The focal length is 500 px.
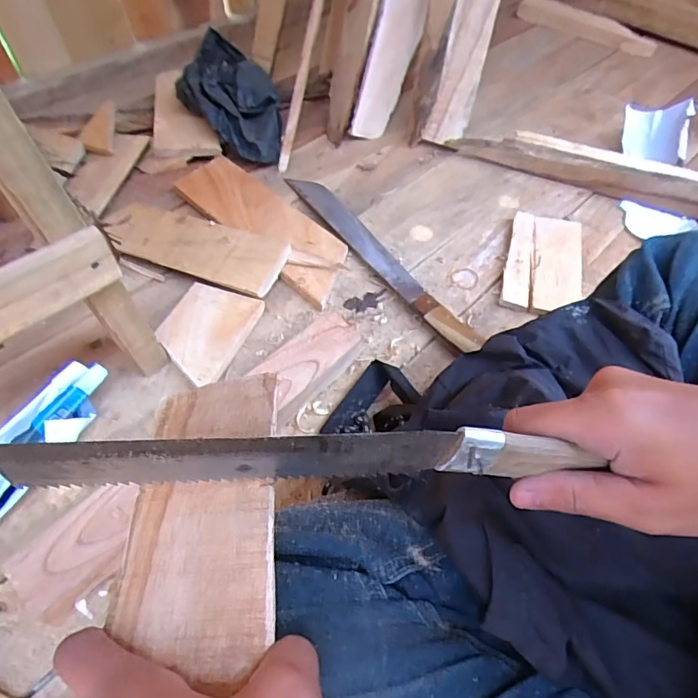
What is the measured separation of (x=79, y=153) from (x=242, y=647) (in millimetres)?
776

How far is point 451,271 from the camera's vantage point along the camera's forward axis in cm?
67.6

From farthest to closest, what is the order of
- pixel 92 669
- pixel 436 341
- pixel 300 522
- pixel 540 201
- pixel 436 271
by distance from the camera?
1. pixel 540 201
2. pixel 436 271
3. pixel 436 341
4. pixel 300 522
5. pixel 92 669

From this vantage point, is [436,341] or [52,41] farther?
[52,41]

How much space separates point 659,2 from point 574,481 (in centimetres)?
140.3

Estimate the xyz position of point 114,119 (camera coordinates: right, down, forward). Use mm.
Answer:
(-371, -363, 798)

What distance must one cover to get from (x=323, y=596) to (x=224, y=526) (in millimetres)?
57

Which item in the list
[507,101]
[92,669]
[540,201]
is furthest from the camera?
[507,101]

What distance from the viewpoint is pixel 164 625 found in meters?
0.206

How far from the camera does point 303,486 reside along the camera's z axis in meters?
0.489

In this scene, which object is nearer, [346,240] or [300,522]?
[300,522]

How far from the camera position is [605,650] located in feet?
0.824

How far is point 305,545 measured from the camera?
248mm

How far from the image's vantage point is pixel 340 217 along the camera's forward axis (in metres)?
0.718

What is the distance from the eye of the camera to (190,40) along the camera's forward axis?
987 mm

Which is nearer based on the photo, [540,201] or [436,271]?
[436,271]

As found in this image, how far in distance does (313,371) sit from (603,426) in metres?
0.356

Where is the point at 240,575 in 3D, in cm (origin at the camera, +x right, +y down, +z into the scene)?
(-4.5, 9.3, 20.8)

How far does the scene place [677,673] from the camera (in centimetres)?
25.6

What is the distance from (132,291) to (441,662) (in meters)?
0.551

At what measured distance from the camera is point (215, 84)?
0.772 metres

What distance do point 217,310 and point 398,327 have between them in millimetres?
217

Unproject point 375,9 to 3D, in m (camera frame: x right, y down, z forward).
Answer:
(0.039, -0.503, 0.749)
